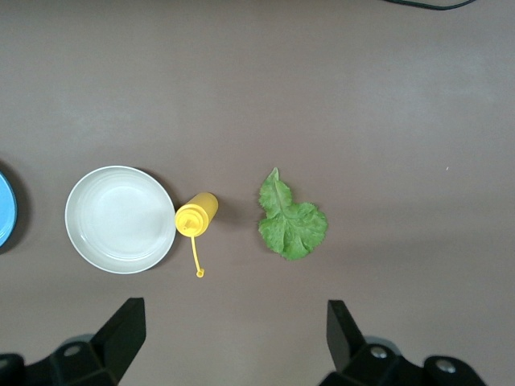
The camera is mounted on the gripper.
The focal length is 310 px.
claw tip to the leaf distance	412mm.
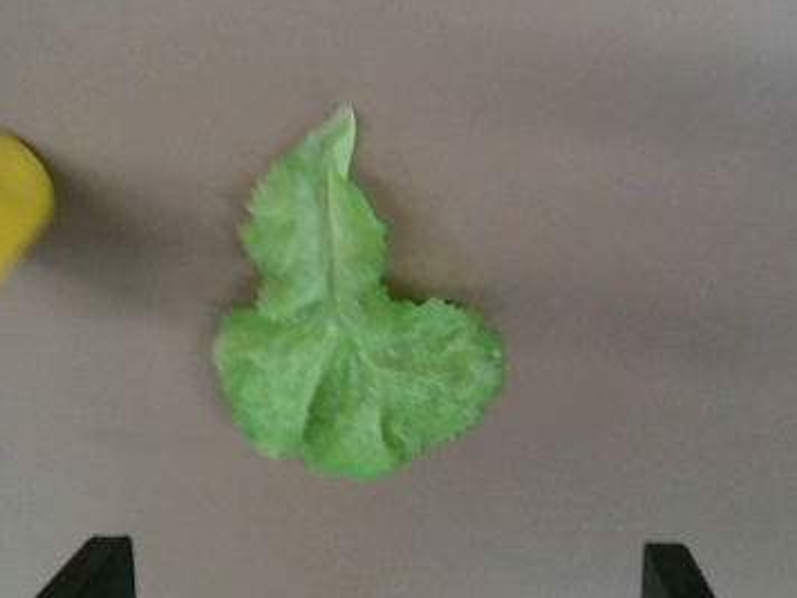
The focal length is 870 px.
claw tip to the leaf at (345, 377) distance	217mm.
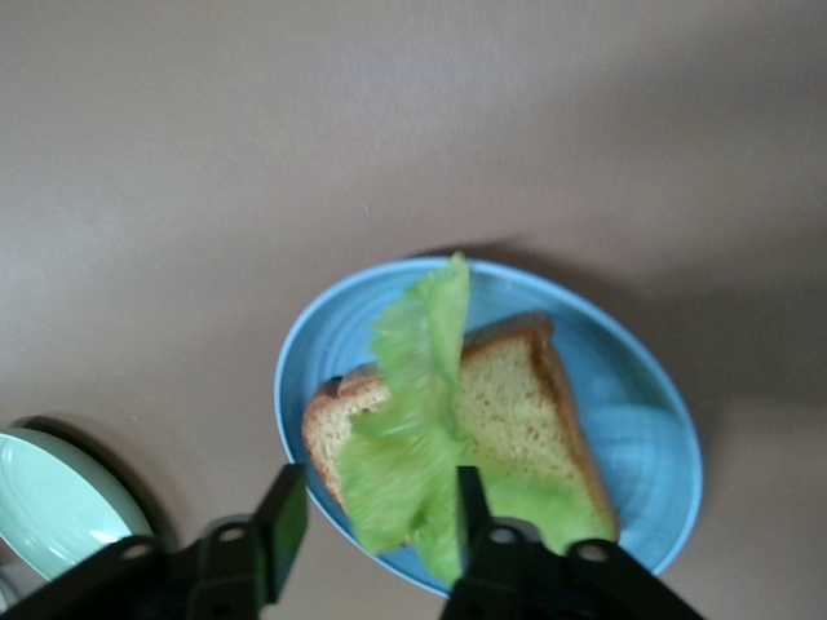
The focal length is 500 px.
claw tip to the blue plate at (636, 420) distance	109mm.
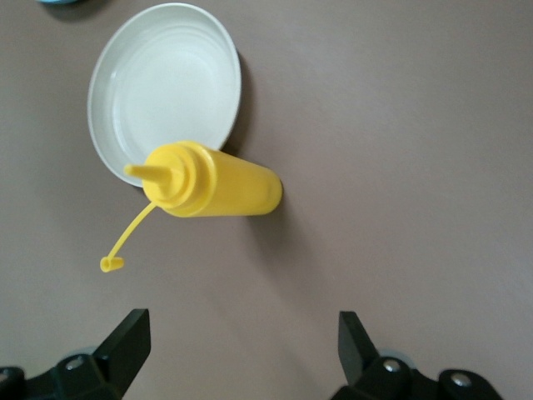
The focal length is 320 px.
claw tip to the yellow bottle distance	80mm.
